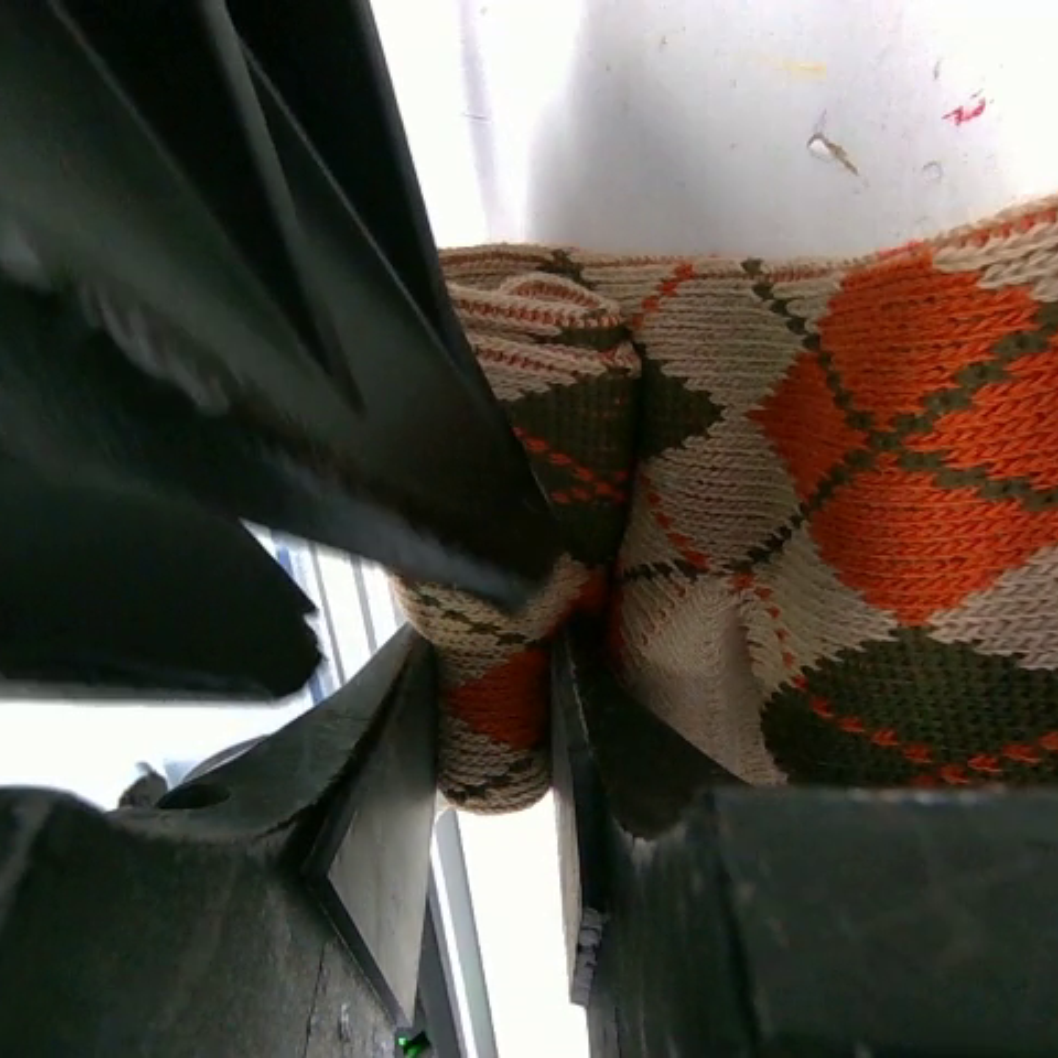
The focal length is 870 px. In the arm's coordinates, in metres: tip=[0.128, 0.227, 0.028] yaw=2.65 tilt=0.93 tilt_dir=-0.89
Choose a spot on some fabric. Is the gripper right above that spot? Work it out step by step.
Fabric: at (884, 501)
Where the gripper would land: (587, 586)
Gap right in the image ≈ 0.061 m
Gap up in the image ≈ 0.054 m
Image right, in the arm's axes = (cos(yaw), sin(yaw)) = (cos(2.65), sin(2.65)) = (-0.882, 0.472)
Image up, in the arm's axes = (-sin(yaw), cos(yaw)) = (-0.472, -0.882)
Move = gap right × image right + gap up × image up = 0.061 × (-0.882, 0.472) + 0.054 × (-0.472, -0.882) = (-0.079, -0.019) m
Goal = tip + move = (0.128, 0.227) + (-0.079, -0.019) = (0.049, 0.208) m
Length of the move = √((-0.079)² + (-0.019)²) = 0.081 m
Lined up (within 0.02 m)? 0.081 ≥ 0.02, so no
